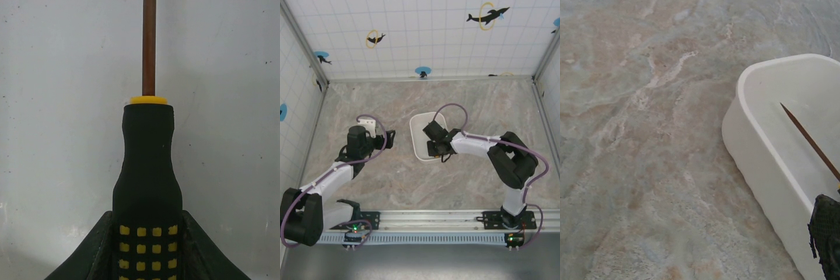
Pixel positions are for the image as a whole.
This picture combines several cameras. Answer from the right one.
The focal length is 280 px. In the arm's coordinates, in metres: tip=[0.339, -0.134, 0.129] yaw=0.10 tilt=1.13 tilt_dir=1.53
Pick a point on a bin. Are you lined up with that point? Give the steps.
Bin: at (759, 151)
Where the gripper would land, going straight down: (626, 266)
Offset right in the picture: about 0.087 m
Offset up in the picture: about 0.074 m
Picture right, in the arm's axes = (cos(yaw), sin(yaw)) = (cos(0.10), sin(0.10)) = (0.995, 0.100)
Picture up, in the arm's axes = (-sin(yaw), cos(yaw)) = (-0.100, 0.995)
Move = offset right * picture right + offset up * picture up = 0.087 * (0.995, 0.100) + 0.074 * (-0.100, 0.995) = (0.079, 0.082) m
Target = tip + move = (0.339, -0.134) + (0.079, 0.082) = (0.418, -0.052) m
Distance to move = sqrt(0.079^2 + 0.082^2) = 0.114 m
Lined up (within 0.02 m)? 0.114 >= 0.02, so no
